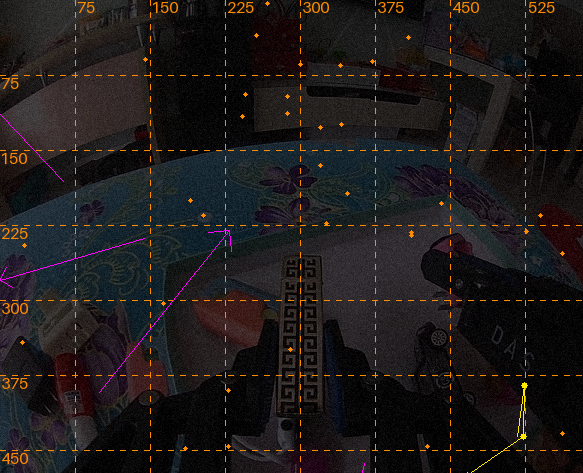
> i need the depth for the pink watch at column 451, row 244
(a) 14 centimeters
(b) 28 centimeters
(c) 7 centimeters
a
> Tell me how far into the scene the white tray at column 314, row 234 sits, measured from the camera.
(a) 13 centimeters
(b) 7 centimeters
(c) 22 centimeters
c
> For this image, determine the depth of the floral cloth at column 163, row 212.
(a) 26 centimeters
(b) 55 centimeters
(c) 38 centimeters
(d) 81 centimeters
a
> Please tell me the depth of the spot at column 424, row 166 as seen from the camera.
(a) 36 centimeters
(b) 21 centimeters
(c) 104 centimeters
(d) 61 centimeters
a
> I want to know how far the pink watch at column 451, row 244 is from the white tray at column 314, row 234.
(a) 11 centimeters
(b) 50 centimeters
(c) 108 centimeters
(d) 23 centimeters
a
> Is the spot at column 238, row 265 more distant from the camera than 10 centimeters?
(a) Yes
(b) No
a
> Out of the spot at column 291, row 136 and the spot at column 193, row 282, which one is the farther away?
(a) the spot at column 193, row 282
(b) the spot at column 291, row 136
b
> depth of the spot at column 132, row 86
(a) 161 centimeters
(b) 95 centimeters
b
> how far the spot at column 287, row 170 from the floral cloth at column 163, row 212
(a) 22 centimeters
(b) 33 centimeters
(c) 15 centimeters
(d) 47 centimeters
c
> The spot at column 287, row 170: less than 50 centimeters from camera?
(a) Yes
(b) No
a
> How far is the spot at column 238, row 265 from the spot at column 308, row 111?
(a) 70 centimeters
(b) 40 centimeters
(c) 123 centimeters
c
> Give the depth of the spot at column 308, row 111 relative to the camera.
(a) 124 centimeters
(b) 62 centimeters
a
